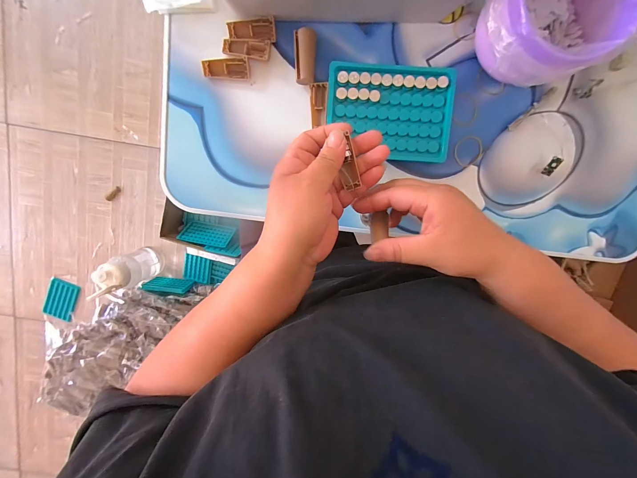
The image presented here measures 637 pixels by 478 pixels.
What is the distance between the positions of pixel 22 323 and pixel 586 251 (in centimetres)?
142.3

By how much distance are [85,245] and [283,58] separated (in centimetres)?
90.4

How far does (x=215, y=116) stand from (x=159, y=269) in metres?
0.705

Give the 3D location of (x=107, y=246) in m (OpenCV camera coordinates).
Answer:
(-0.654, 0.024, 0.861)

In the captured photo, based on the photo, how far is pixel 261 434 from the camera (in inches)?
6.25

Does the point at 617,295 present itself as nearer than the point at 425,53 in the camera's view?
No

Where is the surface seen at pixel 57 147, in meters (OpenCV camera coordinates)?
(-0.752, -0.264, 0.799)

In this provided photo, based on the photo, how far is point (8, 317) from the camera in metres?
0.885

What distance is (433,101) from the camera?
296mm

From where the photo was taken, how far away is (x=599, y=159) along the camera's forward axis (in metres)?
0.324

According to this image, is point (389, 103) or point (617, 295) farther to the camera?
point (617, 295)

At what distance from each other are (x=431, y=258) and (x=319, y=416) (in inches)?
5.62

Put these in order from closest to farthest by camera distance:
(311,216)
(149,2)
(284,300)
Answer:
(311,216), (284,300), (149,2)

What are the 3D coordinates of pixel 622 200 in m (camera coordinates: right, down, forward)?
(0.359, -0.046, 0.328)

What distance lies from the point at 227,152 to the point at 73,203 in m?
0.815

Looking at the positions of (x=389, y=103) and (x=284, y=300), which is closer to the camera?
(x=284, y=300)

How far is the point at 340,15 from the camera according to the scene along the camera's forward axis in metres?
0.289

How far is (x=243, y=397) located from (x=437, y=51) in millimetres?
378

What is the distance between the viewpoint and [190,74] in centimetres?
30.3

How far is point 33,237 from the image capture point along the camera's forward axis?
84.7 cm

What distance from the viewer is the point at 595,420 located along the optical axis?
6.20 inches

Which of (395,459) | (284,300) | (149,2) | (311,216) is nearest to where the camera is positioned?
(395,459)

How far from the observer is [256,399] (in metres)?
0.177
